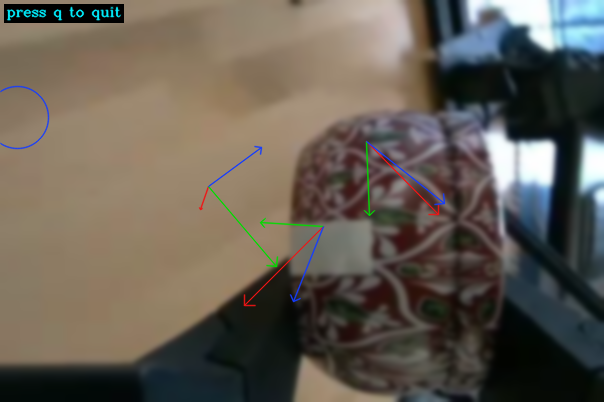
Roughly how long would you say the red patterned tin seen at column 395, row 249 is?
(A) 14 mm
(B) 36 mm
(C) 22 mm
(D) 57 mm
D

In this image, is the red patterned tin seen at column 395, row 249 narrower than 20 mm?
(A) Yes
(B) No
B

